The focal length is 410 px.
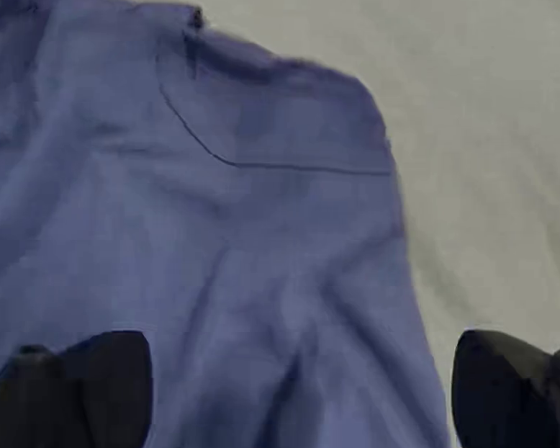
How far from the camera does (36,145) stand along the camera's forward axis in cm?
18.0

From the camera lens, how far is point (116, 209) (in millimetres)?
185

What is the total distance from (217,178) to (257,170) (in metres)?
0.022

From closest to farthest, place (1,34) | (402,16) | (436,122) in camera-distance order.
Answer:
1. (1,34)
2. (436,122)
3. (402,16)

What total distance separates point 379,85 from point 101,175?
19.6 cm

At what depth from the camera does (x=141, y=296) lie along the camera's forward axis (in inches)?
6.74

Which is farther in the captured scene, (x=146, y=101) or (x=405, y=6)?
(x=405, y=6)

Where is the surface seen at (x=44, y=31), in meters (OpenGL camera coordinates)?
(-0.151, 0.114, -0.211)

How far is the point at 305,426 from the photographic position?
0.156 m

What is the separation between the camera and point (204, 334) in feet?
0.558

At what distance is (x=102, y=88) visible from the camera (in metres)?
0.204

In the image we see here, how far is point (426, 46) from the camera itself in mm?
317

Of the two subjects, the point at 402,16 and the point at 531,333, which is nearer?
the point at 531,333

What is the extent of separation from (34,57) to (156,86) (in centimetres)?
8.1

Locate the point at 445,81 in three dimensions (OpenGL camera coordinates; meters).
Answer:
(0.134, 0.112, -0.298)

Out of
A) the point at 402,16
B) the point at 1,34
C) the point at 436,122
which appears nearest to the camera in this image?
the point at 1,34

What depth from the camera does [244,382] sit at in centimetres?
16.5

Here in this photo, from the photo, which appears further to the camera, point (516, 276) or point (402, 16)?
point (402, 16)

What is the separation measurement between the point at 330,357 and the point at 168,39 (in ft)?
0.657

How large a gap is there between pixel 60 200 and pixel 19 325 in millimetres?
63

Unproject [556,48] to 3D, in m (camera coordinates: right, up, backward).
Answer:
(0.351, 0.207, -0.406)

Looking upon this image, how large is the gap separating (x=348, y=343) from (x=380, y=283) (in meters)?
0.034

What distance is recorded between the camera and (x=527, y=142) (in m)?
0.289
